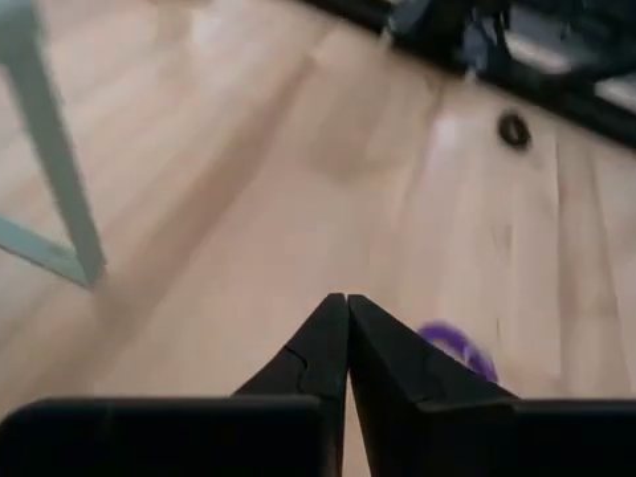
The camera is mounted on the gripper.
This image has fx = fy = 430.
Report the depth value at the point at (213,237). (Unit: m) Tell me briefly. Looking through the camera, the point at (213,237) is about 0.274 m away.
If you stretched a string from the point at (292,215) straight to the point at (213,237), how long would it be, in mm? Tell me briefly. Taking depth into account, the point at (292,215) and the point at (213,237) are 59 mm apart.
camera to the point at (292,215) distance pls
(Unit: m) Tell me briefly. The point at (292,215) lies at roughly 0.304 m from the camera.
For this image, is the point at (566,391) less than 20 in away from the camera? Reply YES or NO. YES
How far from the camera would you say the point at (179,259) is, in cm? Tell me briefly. The camera is separated from the point at (179,259) by 25.8 cm.
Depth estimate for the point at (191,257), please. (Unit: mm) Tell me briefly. The camera sees the point at (191,257) at a depth of 261 mm.
